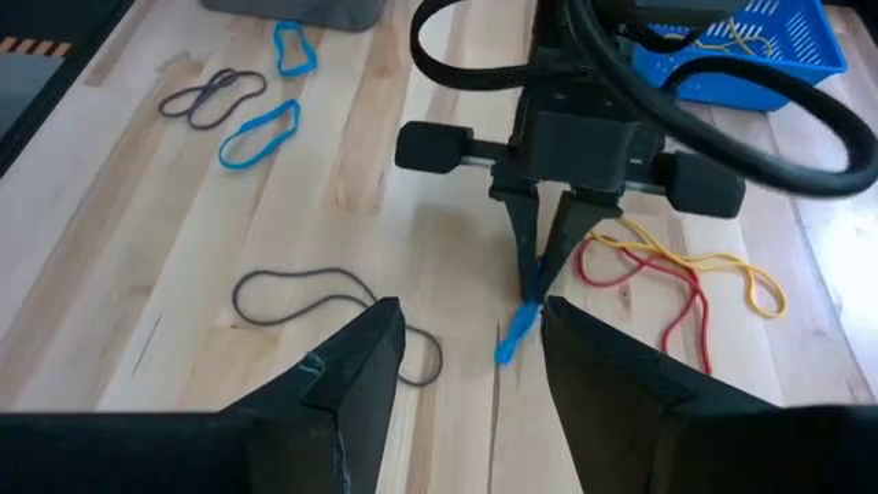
Q: Tell me the end-effector-frame translation to the blue basket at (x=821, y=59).
a: 293 millimetres right, then 69 millimetres up, then 284 millimetres forward b: 293 millimetres left, then 69 millimetres up, then 284 millimetres forward c: 293 millimetres left, then 69 millimetres down, then 284 millimetres forward d: 293 millimetres right, then 69 millimetres down, then 284 millimetres forward
A: a
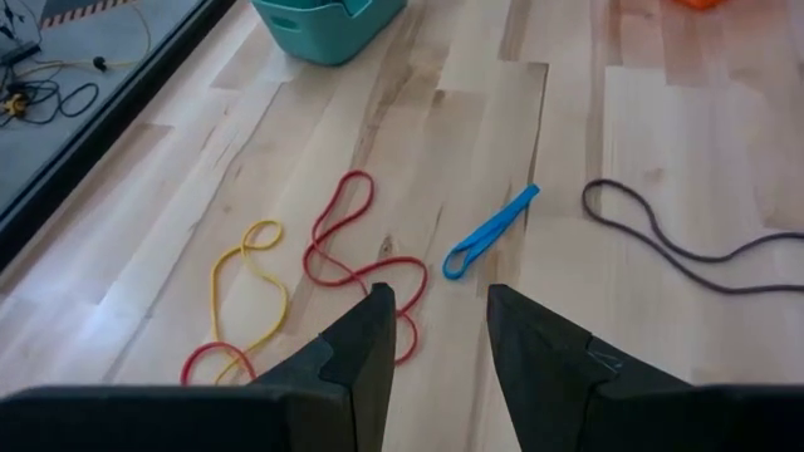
Q: Tell me the end-effector-frame translation to the teal basket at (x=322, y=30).
a: 81 millimetres left, then 97 millimetres up, then 280 millimetres forward b: 81 millimetres right, then 97 millimetres up, then 280 millimetres forward c: 81 millimetres right, then 97 millimetres down, then 280 millimetres forward d: 81 millimetres left, then 97 millimetres down, then 280 millimetres forward
A: a
